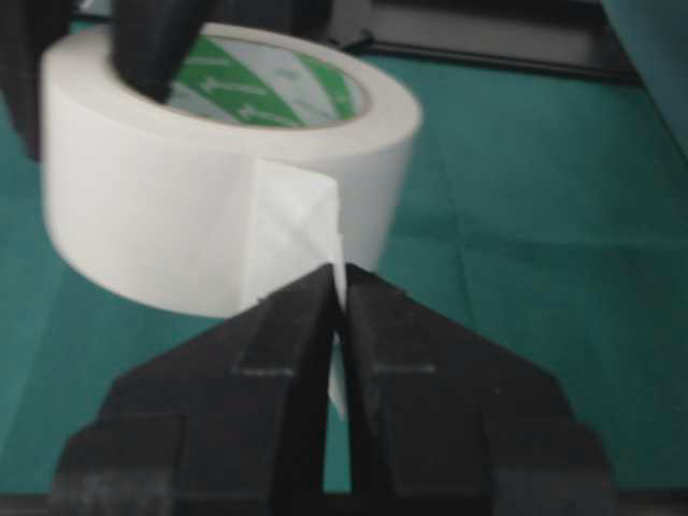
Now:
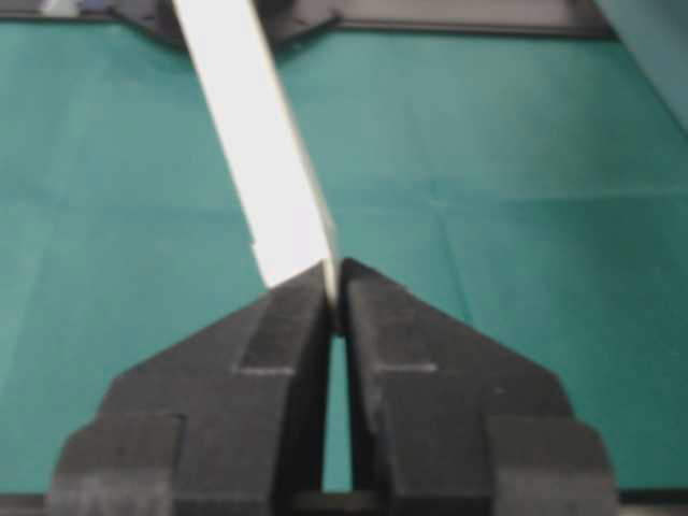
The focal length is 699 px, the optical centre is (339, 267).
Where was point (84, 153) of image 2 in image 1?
hidden
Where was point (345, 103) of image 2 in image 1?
hidden
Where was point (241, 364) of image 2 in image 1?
on the gripper
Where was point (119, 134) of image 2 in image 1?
hidden
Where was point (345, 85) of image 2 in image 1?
hidden
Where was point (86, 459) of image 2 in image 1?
on the gripper
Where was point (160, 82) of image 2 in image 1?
hidden
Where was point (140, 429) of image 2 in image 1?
on the gripper
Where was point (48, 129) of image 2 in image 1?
hidden
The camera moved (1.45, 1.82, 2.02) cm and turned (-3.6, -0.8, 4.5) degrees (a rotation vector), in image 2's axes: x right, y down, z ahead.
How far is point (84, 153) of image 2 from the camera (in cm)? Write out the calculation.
Match in image 1: hidden, so can't triangulate
Depth by eye ≈ 45.3 cm
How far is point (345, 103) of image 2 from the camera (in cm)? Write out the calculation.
Match in image 1: hidden, so can't triangulate
Depth by eye ≈ 50.9 cm
